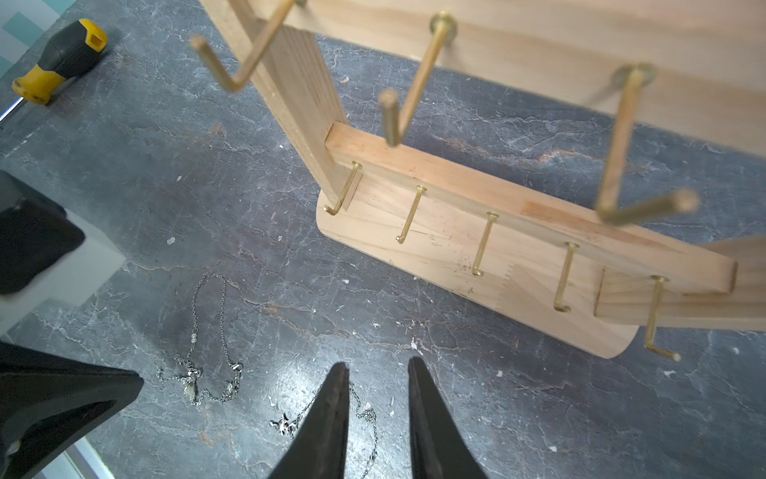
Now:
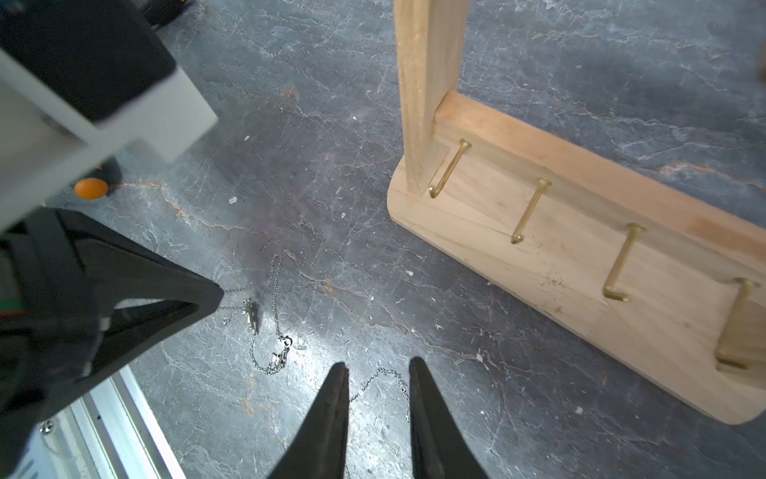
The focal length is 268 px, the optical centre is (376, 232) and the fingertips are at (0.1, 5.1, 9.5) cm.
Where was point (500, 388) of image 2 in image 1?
[433, 369]
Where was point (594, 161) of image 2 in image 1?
[452, 167]
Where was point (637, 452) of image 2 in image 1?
[548, 398]
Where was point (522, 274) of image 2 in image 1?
[438, 265]
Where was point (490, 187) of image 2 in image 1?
[404, 193]
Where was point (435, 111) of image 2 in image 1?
[324, 141]
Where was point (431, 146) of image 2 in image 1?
[336, 168]
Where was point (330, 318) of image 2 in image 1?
[278, 337]
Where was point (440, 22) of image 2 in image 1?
[291, 79]
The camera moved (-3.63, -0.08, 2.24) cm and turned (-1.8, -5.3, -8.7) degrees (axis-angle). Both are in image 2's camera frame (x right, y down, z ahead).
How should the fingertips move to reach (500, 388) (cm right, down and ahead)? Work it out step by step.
Match in image 1: (433, 369)
Lens distortion: small
Without the rotation = (433, 369) rotated by (1.8, 5.3, 8.7) degrees = (437, 370)
Shift in x = 437 - 500 = -63 px
Pixels from centre = 437 - 376 = 61 px
Depth = (focal length · move right - pixels from centre · move ahead) / shift = (268 · (-3.63) - 61 · 2.24) / (-63) = (-972.84 - 136.64) / (-63) = -1109.48 / (-63) = 17.6 cm
Right of the camera ≈ 8.1 cm
Down from the camera ≈ 9.6 cm
From the fingertips = (right, down, depth) - fingertips = (8.1, 9.6, 17.6) - (0.1, 5.1, 9.5) = (8.0, 4.5, 8.1) cm
Would the fingertips close on that exact spot? no
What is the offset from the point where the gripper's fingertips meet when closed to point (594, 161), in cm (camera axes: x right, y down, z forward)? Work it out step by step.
Match in image 1: (452, 167)
Lens distortion: small
Without the rotation = (452, 167) rotated by (1.8, 5.3, 8.7) degrees = (490, 170)
Shift in x = 490 - 594 = -104 px
Pixels from centre = 490 - 376 = 114 px
Depth = (focal length · move right - pixels from centre · move ahead) / shift = (268 · (-3.63) - 114 · 2.24) / (-104) = (-972.84 - 255.36) / (-104) = -1228.2 / (-104) = 11.8 cm
Right of the camera ≈ 9.6 cm
Down from the camera ≈ -2.9 cm
From the fingertips = (right, down, depth) - fingertips = (9.6, -2.9, 11.8) - (0.1, 5.1, 9.5) = (9.5, -8.0, 2.3) cm
Would the fingertips close on that exact spot? no
